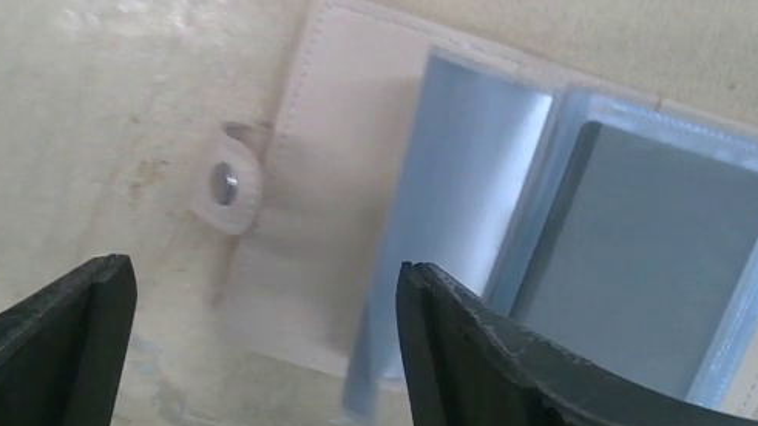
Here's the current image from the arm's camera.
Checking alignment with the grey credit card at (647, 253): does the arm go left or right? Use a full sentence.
From the hand's current position, the grey credit card at (647, 253) is to the right.
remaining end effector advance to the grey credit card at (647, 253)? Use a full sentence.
The remaining forward travel before the fingers are even with the grey credit card at (647, 253) is 2.3 cm.
